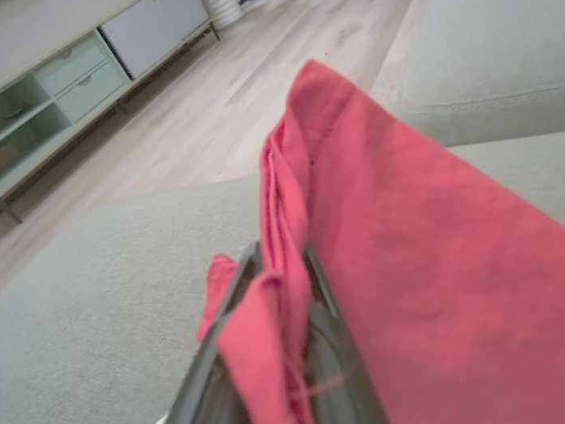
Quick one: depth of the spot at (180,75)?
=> Depth: 254.6 cm.
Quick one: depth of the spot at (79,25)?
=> Depth: 230.6 cm.
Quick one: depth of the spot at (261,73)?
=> Depth: 189.2 cm.
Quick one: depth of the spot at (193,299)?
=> Depth: 27.9 cm.
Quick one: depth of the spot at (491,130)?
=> Depth: 40.9 cm.
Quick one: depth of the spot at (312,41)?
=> Depth: 193.9 cm.
